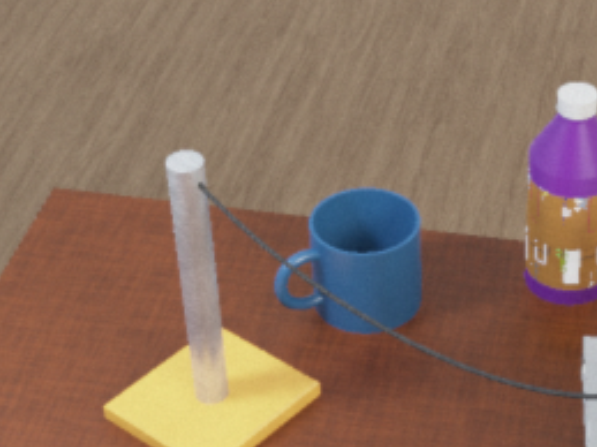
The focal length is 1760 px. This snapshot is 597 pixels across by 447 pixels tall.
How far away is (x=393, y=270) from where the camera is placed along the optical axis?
1.333 m

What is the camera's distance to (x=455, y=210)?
9.744 ft

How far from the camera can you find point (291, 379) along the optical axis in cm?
130.6

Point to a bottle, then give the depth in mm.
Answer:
(572, 201), 1317 mm

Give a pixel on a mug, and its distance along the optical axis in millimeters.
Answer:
[360, 277], 1331 millimeters

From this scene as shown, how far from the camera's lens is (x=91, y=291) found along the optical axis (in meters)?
1.425

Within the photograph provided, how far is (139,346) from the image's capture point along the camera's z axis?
1368mm

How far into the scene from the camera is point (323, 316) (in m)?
1.379
